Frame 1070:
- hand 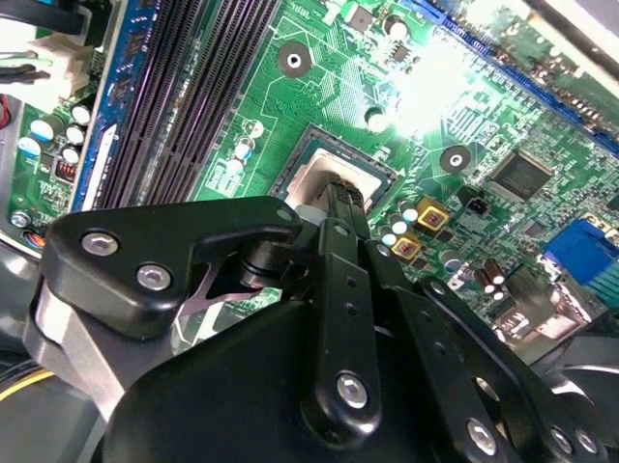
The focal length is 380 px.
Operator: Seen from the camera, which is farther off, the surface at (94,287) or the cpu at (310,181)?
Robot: cpu at (310,181)
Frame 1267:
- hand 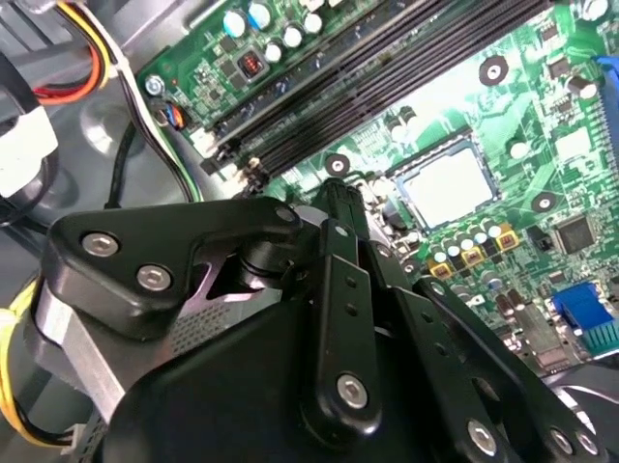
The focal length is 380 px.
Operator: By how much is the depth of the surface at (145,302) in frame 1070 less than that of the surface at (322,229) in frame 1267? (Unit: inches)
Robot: 2.1
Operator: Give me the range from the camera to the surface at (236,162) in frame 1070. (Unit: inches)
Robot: 5.8
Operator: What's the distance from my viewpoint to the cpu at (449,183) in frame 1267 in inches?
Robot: 7.0
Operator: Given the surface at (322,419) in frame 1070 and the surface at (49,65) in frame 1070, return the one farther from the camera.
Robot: surface at (49,65) in frame 1070
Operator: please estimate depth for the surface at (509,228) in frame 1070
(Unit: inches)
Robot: 6.9
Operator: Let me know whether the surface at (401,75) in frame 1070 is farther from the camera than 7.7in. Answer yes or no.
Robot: no
